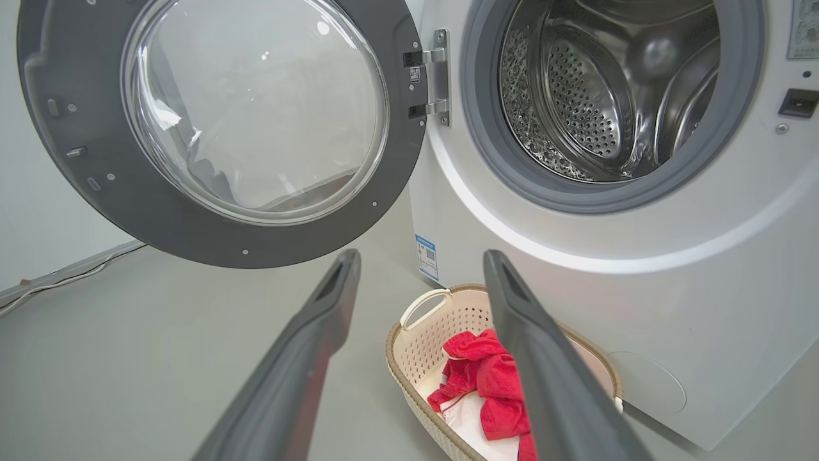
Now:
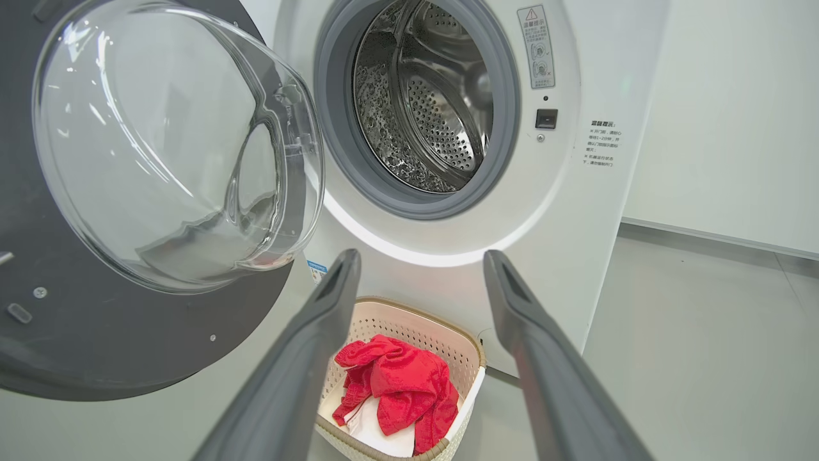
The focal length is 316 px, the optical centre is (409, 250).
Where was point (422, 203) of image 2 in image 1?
[566, 191]
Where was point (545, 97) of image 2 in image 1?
[806, 73]
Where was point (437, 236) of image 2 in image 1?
[583, 233]
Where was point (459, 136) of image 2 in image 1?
[605, 115]
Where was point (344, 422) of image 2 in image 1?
[440, 410]
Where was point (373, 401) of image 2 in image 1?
[476, 398]
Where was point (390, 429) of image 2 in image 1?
[493, 434]
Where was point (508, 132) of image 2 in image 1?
[732, 116]
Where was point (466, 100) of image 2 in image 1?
[625, 71]
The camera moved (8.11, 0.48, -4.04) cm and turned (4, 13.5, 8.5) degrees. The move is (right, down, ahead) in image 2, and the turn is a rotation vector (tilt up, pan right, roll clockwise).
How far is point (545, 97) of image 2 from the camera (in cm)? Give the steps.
Same point in image 1: (806, 73)
Lens distortion: too large to triangulate
Depth: about 33.9 cm
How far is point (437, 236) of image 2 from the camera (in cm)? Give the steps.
Same point in image 1: (583, 233)
Lens distortion: small
With the camera's turn undone = (583, 233) rotated by (-4, -13.5, -8.5) degrees = (493, 238)
Parallax in x = 493 - 437 = 56 px
Pixels from centre = 493 - 409 = 84 px
Depth = (focal length * move right - pixels from centre * move ahead) / parallax = (316 * 8.11 - 84 * (-4.04)) / 56 = (2562.76 - (-339.36)) / 56 = 2902.12 / 56 = 51.8 cm
